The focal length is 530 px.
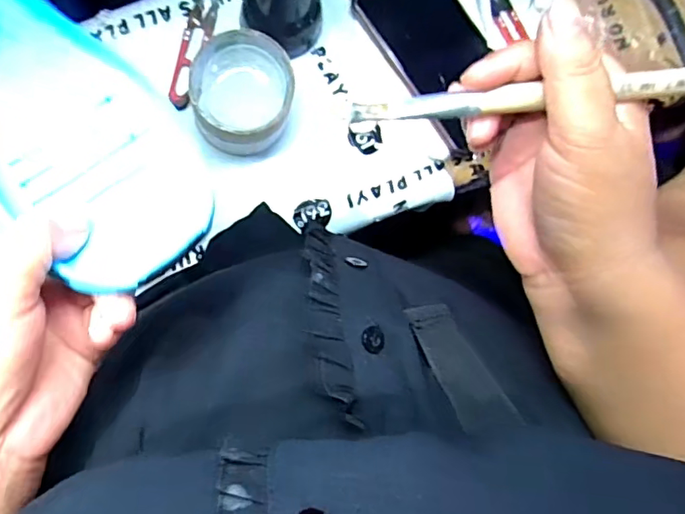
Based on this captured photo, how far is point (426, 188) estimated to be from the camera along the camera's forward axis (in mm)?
486

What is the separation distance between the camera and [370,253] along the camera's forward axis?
34.0 centimetres

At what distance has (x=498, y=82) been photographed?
0.25m

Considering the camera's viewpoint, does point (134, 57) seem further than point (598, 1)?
No

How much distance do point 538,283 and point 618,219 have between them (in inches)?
1.99

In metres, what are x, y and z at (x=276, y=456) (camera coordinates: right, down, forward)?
(-0.023, 0.067, 0.174)

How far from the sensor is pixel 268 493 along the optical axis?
16.0 cm

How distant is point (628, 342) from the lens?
0.874 feet

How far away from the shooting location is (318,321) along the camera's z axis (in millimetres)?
255

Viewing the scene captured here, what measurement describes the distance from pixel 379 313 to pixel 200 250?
0.21 m

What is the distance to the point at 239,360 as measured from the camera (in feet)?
0.82

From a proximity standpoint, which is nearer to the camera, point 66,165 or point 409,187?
point 66,165

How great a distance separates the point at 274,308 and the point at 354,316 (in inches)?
1.70

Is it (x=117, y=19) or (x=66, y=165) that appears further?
(x=117, y=19)

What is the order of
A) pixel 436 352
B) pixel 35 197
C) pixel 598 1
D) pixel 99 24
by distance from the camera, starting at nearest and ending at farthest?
pixel 35 197, pixel 436 352, pixel 99 24, pixel 598 1

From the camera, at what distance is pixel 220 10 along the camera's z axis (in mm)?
457

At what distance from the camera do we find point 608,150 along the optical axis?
236 mm

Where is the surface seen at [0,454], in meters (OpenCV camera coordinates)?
(-0.138, 0.080, 0.192)

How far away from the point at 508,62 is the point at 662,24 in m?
0.41

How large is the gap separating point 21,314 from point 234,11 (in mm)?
362

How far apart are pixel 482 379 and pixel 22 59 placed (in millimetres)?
287

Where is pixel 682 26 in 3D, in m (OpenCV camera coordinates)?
(0.313, -0.216, 0.561)

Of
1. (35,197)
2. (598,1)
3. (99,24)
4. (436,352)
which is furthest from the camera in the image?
(598,1)
